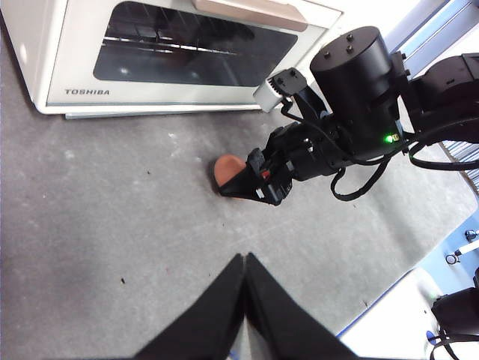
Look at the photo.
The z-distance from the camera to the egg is 40.7 centimeters.
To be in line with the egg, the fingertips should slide 2.5 centimeters left.
